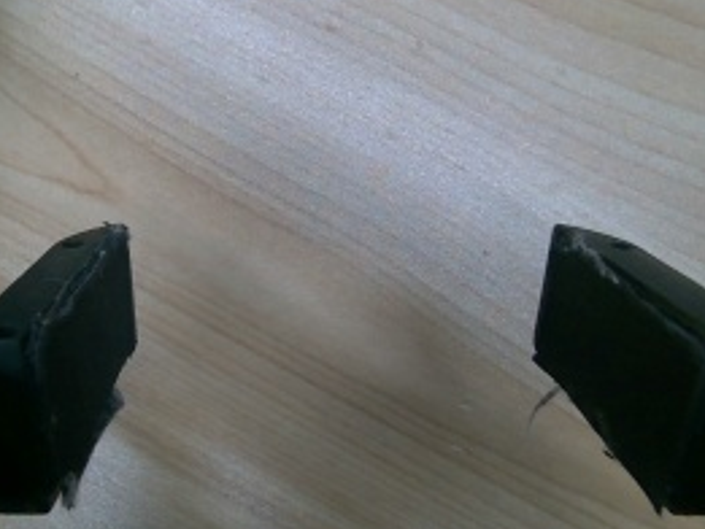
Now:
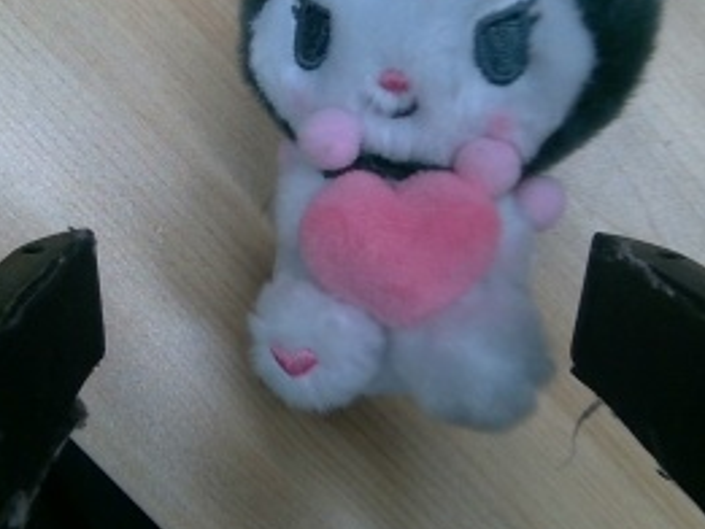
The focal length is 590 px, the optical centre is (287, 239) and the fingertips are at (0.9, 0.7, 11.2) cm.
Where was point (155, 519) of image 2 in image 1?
out of view
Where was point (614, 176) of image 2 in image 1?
[26, 123]
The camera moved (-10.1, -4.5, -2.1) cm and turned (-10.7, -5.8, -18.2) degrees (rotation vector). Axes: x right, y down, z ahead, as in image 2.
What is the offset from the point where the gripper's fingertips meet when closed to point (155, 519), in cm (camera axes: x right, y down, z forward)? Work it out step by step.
Same point in image 1: out of view, so can't triangulate
Estimated depth: about 14.9 cm
Right of the camera = (x - centre x) * depth / focal length = (155 - 287) * 14.9 / 590 = -3.3 cm
Down from the camera = (y - centre y) * depth / focal length = (519 - 239) * 14.9 / 590 = 7.1 cm
From the fingertips = (right, down, depth) - fingertips = (-3.3, 7.1, 14.9) - (0.9, 0.7, 11.2) = (-4.2, 6.4, 3.7) cm
If I closed now, would that point be between the fingertips? no
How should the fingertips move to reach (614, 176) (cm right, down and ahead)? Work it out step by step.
Same point in image 1: (26, 123)
Lens distortion: small
With the camera's turn undone = (26, 123) rotated by (10.7, 5.8, 18.2) degrees = (146, -60)
Parallax in x = 146 - 614 = -468 px
Pixels from centre = 146 - 287 = -141 px
Depth = (focal length * move right - pixels from centre * move ahead) / parallax = (590 * (-10.1) - (-141) * (-2.1)) / (-468) = (-5959 - 296.1) / (-468) = -6255.1 / (-468) = 13.4 cm
Right of the camera = (x - centre x) * depth / focal length = (614 - 287) * 13.4 / 590 = 7.4 cm
Down from the camera = (y - centre y) * depth / focal length = (176 - 239) * 13.4 / 590 = -1.4 cm
From the fingertips = (right, down, depth) - fingertips = (7.4, -1.4, 13.4) - (0.9, 0.7, 11.2) = (6.5, -2.1, 2.2) cm
If I closed now, would that point be between the fingertips? no
